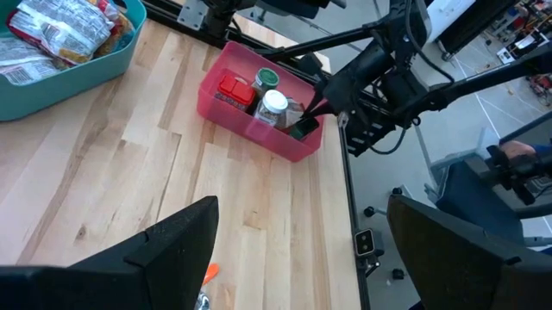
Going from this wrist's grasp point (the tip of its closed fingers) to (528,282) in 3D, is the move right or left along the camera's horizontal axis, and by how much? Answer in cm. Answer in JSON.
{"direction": "right", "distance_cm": 3.8}

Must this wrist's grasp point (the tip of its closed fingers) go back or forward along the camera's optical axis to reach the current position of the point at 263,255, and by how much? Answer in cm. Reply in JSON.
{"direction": "forward", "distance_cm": 34.4}

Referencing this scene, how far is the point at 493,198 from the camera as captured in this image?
1574 millimetres

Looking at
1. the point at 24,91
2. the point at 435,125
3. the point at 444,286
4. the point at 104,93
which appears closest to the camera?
the point at 444,286

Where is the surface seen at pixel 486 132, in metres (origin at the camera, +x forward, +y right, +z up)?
(1.299, 0.978, 0.120)

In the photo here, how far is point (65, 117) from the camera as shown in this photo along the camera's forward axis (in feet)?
1.38

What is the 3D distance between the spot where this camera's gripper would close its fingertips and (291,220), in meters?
0.42

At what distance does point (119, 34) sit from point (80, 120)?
154 mm

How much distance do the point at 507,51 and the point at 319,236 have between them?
20.731ft

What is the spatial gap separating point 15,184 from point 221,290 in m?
0.30

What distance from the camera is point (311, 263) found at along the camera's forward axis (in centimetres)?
48.6

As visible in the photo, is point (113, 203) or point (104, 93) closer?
point (113, 203)

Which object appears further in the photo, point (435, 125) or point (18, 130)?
point (435, 125)

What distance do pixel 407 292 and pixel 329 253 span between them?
1426 mm

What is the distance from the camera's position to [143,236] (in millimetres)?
72

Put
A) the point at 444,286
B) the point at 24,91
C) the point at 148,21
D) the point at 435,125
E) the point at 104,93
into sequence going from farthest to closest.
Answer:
the point at 435,125 → the point at 148,21 → the point at 104,93 → the point at 24,91 → the point at 444,286

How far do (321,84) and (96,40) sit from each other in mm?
381

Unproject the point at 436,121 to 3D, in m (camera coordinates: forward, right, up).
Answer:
(3.049, 1.738, 0.394)

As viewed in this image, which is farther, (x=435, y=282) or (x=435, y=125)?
(x=435, y=125)

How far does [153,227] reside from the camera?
0.254 ft

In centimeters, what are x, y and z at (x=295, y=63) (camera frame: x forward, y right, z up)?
(74.7, 4.5, 25.3)

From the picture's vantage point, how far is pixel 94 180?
39.4 cm

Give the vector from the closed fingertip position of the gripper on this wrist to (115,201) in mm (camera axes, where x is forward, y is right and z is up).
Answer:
(283, -241, -44)

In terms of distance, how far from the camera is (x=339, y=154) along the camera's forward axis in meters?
0.68

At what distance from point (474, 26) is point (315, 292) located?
5.12 m

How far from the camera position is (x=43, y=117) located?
406 mm

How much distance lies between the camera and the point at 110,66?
45.3 centimetres
